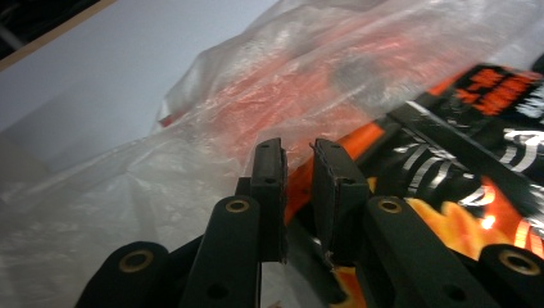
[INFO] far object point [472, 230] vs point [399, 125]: point [399, 125]
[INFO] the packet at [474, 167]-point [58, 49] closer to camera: packet at [474, 167]
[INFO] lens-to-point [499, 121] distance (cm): 10.2
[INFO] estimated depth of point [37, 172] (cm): 19.8
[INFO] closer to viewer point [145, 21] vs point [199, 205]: point [199, 205]
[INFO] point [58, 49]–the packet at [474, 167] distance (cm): 35.2
